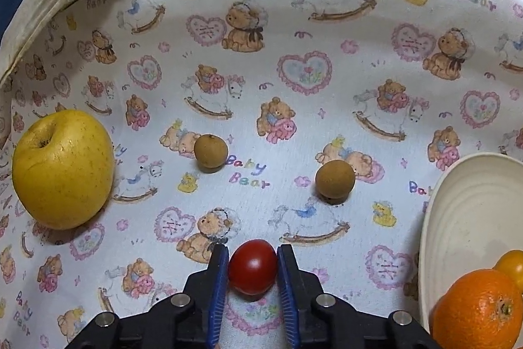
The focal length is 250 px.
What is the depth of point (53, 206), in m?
0.128
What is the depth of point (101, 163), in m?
0.152
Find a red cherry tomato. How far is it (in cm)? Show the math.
Position in the image: (253, 266)
Endpoints: (246, 296), (260, 239)
Span in pixels = sqrt((260 - 246)^2 + (296 - 239)^2) = 59 px
Physical span ≈ 2.9 cm
Depth = focal length * physical span / span in pixels = 250 * 2.9 / 59 = 12.3 cm
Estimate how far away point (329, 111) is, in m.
0.170
